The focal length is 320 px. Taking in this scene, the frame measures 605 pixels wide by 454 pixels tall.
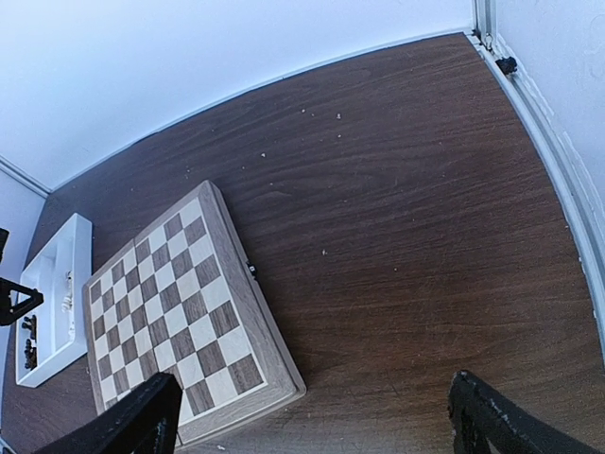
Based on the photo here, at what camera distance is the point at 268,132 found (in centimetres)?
43.9

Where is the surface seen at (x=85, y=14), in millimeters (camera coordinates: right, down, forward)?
(-370, -350, 366)

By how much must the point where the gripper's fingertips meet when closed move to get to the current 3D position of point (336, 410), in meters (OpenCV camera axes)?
(0.024, 0.108, 0.157)

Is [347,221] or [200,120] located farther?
[200,120]

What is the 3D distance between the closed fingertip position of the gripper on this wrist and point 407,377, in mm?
185

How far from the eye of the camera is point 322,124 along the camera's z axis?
1.337 feet

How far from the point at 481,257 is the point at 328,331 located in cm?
15.6

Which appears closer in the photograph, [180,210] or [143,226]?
[180,210]

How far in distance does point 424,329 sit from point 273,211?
0.694ft

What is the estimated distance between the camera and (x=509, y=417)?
0.06m

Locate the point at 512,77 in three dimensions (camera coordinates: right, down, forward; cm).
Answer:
(29.1, -20.8, 35.7)

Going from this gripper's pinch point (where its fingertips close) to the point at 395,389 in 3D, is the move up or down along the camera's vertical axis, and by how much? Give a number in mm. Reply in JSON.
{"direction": "down", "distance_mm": 84}

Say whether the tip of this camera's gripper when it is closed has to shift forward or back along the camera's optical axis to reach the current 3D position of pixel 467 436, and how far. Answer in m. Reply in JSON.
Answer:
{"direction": "back", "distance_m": 0.017}

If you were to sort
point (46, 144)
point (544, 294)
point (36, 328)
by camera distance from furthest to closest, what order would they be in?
1. point (46, 144)
2. point (36, 328)
3. point (544, 294)

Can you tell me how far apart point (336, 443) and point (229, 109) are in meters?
0.50

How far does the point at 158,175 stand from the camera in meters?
0.51

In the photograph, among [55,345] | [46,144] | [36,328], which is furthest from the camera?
[46,144]

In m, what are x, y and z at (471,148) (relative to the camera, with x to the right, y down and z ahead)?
(0.178, -0.083, 0.311)

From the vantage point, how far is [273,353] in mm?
269

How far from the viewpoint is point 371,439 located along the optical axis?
0.741 ft

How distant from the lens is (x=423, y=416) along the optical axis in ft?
0.72

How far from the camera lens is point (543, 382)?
0.628 feet

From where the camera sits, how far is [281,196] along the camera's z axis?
37.7 cm

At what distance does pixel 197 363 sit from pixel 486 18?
0.62 metres

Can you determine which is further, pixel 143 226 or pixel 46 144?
pixel 46 144

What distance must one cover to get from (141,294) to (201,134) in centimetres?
28.1

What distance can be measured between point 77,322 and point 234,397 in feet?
1.00
